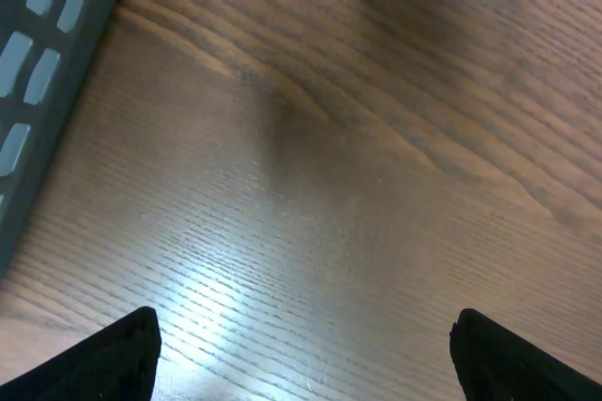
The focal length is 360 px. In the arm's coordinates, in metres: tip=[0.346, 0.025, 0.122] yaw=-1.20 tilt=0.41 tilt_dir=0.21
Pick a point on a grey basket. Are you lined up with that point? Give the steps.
Grey basket: at (19, 42)
Where the gripper would land: (286, 242)
Offset right in the picture ≈ -0.107 m
Offset up in the picture ≈ 0.091 m
Picture right, in the arm's axes = (cos(yaw), sin(yaw)) = (cos(-1.20), sin(-1.20)) = (0.362, -0.932)
Picture up, in the arm's axes = (-sin(yaw), cos(yaw)) = (0.932, 0.362)
Move = offset right × picture right + offset up × picture up = -0.107 × (0.362, -0.932) + 0.091 × (0.932, 0.362) = (0.046, 0.133) m
Goal = tip + move = (0.346, 0.025) + (0.046, 0.133) = (0.392, 0.158) m
Length of the move = √(0.046² + 0.133²) = 0.141 m
Lined up (within 0.02 m)? 0.141 ≥ 0.02, so no
